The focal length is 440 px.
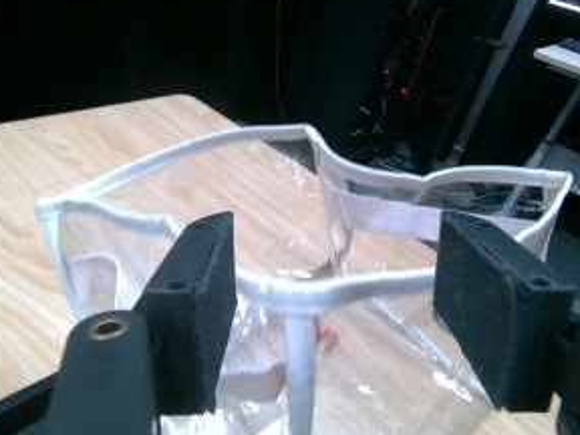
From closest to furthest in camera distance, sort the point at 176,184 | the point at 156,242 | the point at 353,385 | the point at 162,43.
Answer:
the point at 156,242 < the point at 353,385 < the point at 176,184 < the point at 162,43

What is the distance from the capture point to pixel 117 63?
143.9 centimetres

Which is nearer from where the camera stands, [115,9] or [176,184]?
[176,184]

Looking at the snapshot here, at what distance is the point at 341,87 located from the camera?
161.7 centimetres

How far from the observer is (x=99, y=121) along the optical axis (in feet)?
1.967

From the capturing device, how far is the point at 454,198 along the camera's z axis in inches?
11.34

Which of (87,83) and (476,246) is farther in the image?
(87,83)

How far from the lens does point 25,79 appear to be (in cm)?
126.8

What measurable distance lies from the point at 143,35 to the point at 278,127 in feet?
4.478

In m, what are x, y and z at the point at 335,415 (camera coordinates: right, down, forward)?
(0.034, 0.147, 0.325)

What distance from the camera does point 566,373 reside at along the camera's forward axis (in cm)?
6.5

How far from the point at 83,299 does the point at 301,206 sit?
318 mm

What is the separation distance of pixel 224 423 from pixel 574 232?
6.816 feet

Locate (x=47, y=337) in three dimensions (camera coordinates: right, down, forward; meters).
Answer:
(-0.181, 0.090, 0.330)

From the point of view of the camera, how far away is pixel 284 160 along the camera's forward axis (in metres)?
0.615

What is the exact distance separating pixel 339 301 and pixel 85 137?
20.29 inches

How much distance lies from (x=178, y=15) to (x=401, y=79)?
1.040 meters

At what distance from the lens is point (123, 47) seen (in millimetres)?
1421

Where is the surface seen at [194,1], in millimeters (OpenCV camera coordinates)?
(-329, -747, 1504)

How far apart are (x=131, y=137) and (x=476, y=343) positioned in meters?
0.572

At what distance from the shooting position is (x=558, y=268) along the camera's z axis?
65.86 inches

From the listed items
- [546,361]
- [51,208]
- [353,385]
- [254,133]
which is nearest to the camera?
[546,361]

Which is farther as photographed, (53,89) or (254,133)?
(53,89)
